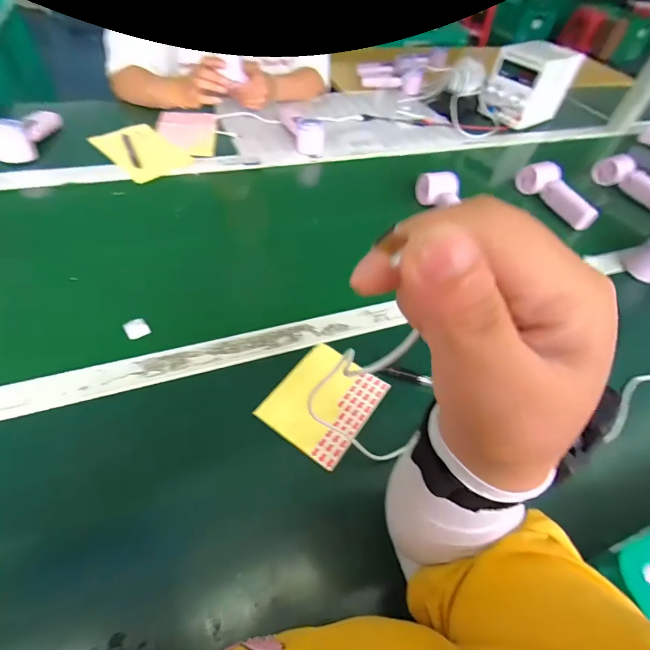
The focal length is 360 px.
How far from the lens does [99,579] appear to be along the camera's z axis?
0.439 meters

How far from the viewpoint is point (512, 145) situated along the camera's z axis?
3.273 ft

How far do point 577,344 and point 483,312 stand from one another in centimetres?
3.2

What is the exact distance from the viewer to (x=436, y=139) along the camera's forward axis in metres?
0.830

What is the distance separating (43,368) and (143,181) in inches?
13.78

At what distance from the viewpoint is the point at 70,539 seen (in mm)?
432

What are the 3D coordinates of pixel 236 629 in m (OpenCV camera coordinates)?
(-0.119, 0.411, 0.486)

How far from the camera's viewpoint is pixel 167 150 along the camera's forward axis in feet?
2.296

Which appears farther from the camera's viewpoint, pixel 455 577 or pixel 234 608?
pixel 234 608

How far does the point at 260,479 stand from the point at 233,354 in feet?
0.864

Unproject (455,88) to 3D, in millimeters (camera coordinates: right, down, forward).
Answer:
(335, -609, 924)

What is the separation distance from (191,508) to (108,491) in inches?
4.67

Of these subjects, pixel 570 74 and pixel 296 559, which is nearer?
pixel 296 559

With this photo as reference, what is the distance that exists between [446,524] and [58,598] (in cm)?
45.9

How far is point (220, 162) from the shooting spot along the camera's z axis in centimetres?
70.1

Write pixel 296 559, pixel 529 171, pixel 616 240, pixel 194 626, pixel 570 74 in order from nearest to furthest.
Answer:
1. pixel 194 626
2. pixel 296 559
3. pixel 529 171
4. pixel 616 240
5. pixel 570 74

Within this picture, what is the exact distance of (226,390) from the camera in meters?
0.609

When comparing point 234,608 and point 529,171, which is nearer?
point 234,608

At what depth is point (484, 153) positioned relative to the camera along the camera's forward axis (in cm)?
107.2

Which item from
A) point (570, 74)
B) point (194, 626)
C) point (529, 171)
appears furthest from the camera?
point (570, 74)

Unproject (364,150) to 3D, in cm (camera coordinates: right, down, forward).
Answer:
(8.8, -38.6, 79.6)

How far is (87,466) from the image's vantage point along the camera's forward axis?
1.539ft

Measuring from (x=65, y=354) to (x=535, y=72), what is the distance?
1.159 meters
